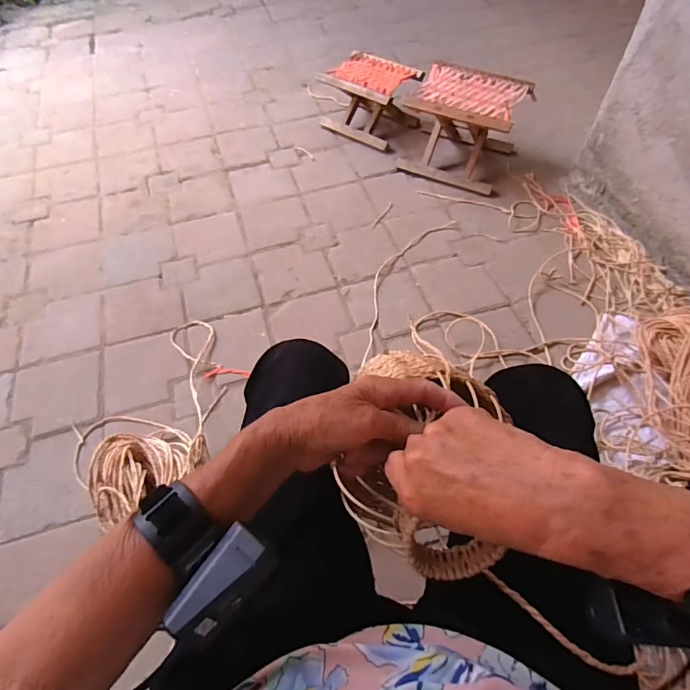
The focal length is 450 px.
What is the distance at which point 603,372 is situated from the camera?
1055 millimetres

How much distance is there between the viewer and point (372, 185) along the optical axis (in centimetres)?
146.2

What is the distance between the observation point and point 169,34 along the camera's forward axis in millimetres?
2166

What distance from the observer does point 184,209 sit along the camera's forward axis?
1.43 m

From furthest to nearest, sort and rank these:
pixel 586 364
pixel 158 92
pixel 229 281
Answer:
pixel 158 92 → pixel 229 281 → pixel 586 364

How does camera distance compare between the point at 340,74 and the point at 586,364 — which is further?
the point at 340,74

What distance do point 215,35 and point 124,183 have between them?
3.755 ft

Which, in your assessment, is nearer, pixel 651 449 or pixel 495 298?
pixel 651 449

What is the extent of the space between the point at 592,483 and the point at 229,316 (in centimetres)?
103.8

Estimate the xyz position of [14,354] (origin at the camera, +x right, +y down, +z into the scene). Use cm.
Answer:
(-81.8, 2.5, 111.2)

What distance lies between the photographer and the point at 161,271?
4.163 ft

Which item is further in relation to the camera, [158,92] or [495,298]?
[158,92]

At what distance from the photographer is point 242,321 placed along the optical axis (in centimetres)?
115.1

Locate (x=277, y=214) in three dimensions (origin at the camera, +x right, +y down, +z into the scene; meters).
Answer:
(-0.208, -0.406, 1.396)

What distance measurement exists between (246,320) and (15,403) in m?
0.55

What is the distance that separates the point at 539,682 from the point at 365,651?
0.411ft

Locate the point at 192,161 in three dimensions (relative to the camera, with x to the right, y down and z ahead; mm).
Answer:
(-534, -640, 1571)

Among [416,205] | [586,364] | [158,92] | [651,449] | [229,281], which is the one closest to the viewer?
[651,449]

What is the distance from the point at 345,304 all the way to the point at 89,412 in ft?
2.14

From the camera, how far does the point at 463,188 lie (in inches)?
57.21

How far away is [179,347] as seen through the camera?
1097 millimetres

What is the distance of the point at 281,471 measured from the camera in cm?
32.6

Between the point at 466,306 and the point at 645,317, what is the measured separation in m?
0.44
